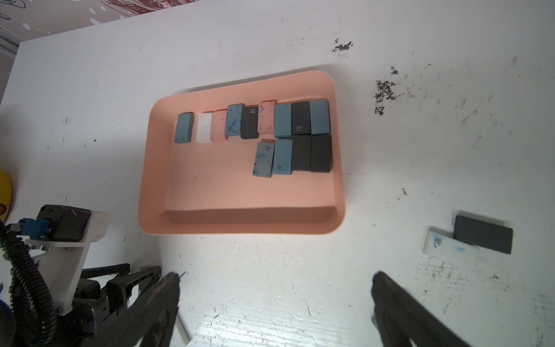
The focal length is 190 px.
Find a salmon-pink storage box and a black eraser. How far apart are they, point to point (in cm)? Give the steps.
Salmon-pink storage box: at (203, 194), depth ≈ 29.2 cm
Black eraser: at (488, 235), depth ≈ 20.1 cm
Difference in the image plane ≈ 33.1 cm
Depth difference = 29.2 − 20.1 = 9.1 cm
Total distance = √(difference in the image plane² + depth difference²) = √(33.1² + 9.1²) = 34.3 cm
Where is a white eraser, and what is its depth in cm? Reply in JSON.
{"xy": [444, 248], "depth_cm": 20.7}
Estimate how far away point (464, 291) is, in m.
0.204
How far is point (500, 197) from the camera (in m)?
0.212
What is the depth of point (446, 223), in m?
0.219
